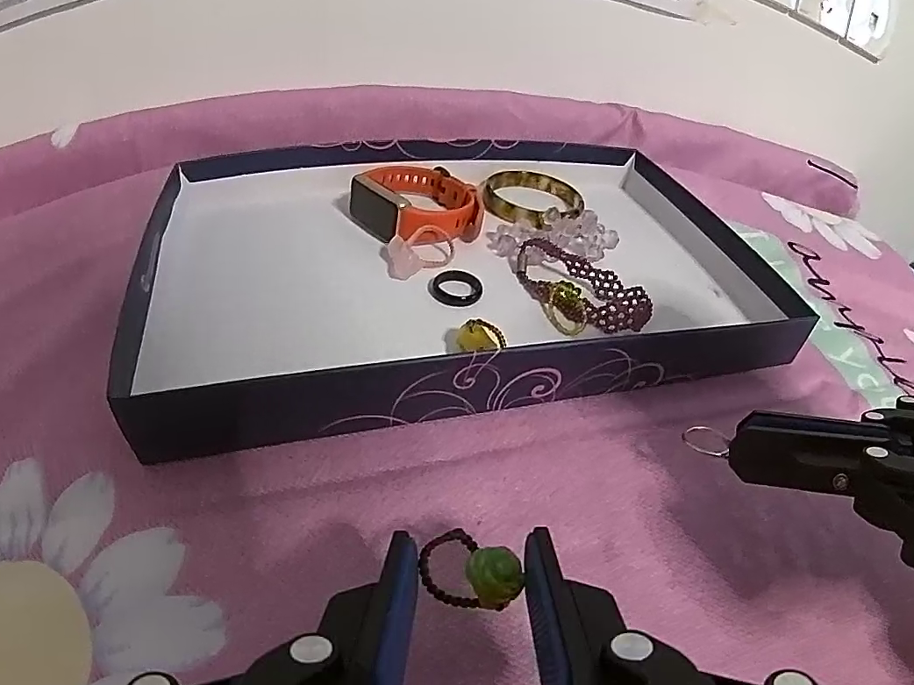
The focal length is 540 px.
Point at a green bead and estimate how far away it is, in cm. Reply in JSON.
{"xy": [494, 570], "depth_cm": 12.0}
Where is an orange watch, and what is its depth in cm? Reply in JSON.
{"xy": [382, 210], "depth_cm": 24.5}
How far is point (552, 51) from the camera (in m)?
0.34
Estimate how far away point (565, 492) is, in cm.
17.3
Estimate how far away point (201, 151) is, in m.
0.30
